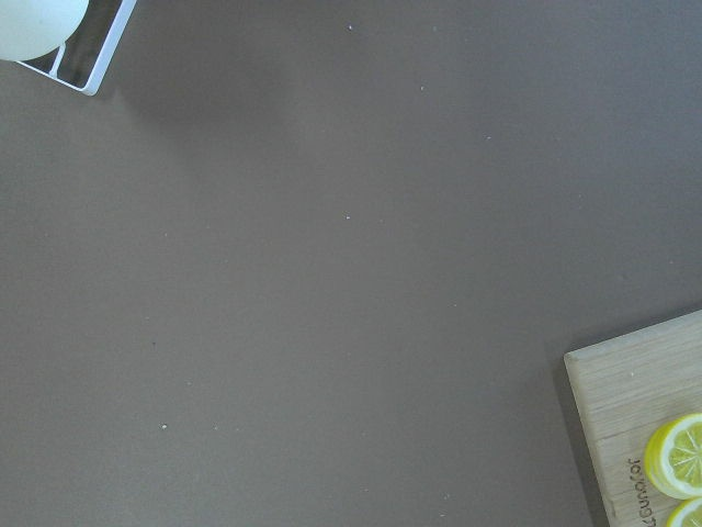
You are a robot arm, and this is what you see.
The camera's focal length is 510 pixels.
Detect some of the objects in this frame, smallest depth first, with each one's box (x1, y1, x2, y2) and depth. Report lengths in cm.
1. white dish rack: [19, 0, 137, 96], 34.9 cm
2. yellow lemon slice: [644, 414, 702, 500], 36.4 cm
3. wooden cutting board: [565, 311, 702, 527], 37.4 cm

